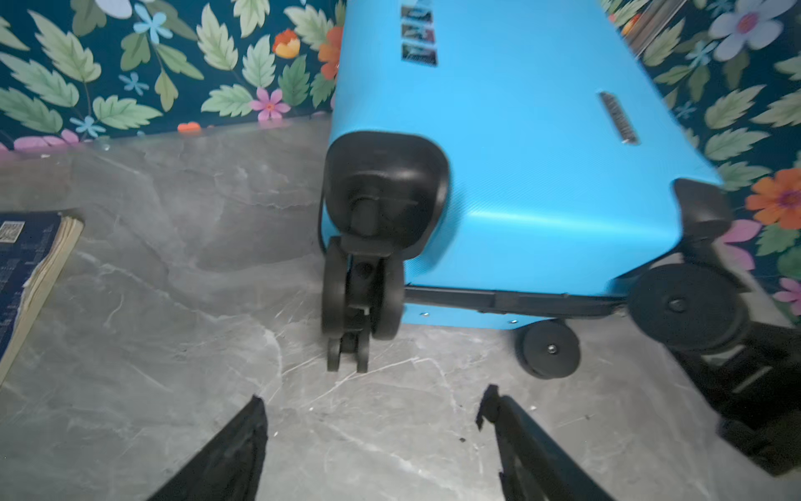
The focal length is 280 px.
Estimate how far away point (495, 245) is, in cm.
17.5
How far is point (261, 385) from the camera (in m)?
0.302
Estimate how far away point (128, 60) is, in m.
0.347
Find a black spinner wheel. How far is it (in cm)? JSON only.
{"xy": [688, 308], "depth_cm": 18.4}
